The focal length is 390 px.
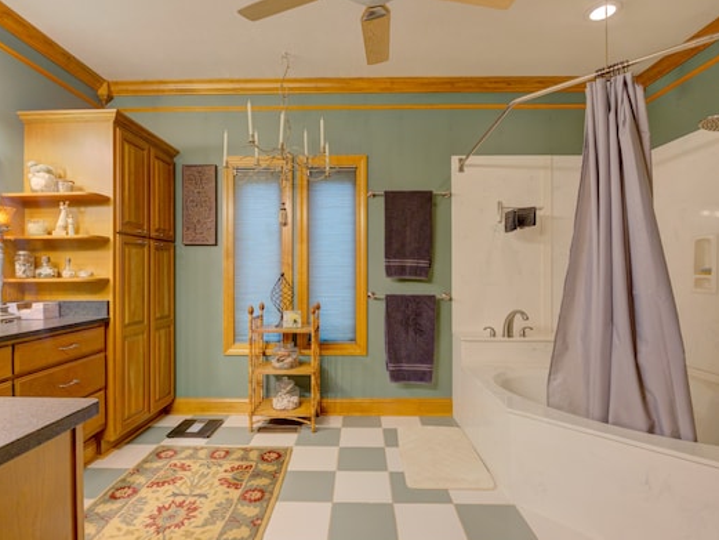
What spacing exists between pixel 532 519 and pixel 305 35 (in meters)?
2.84

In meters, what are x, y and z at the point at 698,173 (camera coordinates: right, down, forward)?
(2.03, -0.58, 2.34)

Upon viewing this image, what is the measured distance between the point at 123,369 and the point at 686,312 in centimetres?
348

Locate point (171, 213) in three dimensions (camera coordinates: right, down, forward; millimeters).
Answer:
(-1414, -424, 2962)

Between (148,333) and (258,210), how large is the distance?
1.16 m

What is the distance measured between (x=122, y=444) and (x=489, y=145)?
326 cm

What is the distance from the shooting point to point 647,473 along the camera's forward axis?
4.73 feet

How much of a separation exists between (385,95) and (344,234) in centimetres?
110

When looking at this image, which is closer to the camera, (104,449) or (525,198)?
(104,449)

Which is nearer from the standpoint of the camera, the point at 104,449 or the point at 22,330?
the point at 22,330

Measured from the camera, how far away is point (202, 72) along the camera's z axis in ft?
9.39

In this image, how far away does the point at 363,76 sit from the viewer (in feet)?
9.57

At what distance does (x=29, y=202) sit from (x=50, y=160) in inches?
10.9

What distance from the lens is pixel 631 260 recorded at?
1.64 meters

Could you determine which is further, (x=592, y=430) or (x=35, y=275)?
(x=35, y=275)

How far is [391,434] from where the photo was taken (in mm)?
2602

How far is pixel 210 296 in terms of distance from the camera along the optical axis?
301 centimetres

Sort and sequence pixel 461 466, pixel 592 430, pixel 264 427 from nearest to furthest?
pixel 592 430
pixel 461 466
pixel 264 427

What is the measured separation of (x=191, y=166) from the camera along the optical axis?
3.01 metres

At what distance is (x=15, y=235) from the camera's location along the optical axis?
2273 millimetres

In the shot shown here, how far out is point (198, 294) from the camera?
3.01 m

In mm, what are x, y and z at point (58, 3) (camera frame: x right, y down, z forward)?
(-1638, -1448, 2155)

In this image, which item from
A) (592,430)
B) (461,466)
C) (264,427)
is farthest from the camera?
(264,427)
